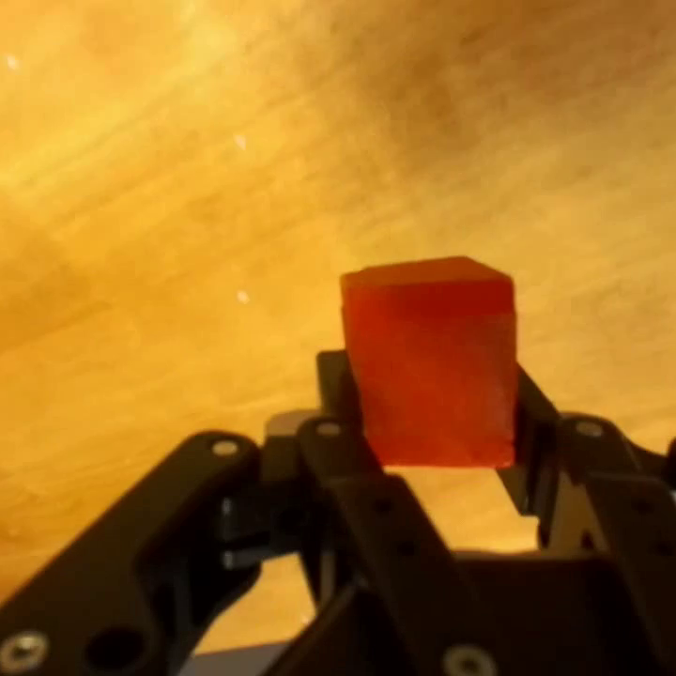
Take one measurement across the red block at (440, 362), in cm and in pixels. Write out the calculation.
True size ≈ 3.3 cm
Edges: (351, 365), (515, 361)
Size in the image = √((515 - 351)² + (365 - 361)²) = 164 px
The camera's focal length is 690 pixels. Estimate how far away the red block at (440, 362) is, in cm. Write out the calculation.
Depth = focal length × true size / size in the image = 690 × 3.3 / 164 = 13.9 cm
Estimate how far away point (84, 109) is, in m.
0.268
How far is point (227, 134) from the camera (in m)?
0.266
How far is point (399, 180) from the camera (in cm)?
26.9
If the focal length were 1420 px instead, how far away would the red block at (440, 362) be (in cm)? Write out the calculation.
Depth = focal length × true size / size in the image = 1420 × 3.3 / 164 = 28.6 cm
